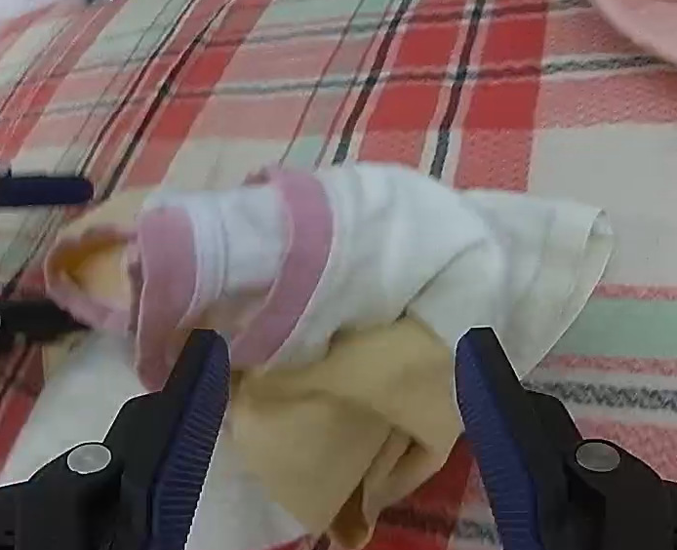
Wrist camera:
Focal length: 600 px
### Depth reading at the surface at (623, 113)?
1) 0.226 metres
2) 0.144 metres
1

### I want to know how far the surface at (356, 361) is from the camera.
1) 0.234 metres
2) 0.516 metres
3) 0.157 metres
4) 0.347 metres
3

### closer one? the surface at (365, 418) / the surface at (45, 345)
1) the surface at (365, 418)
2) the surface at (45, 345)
1

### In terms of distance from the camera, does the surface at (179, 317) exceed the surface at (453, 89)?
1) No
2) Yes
1

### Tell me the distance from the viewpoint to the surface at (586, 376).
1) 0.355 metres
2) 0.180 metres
2

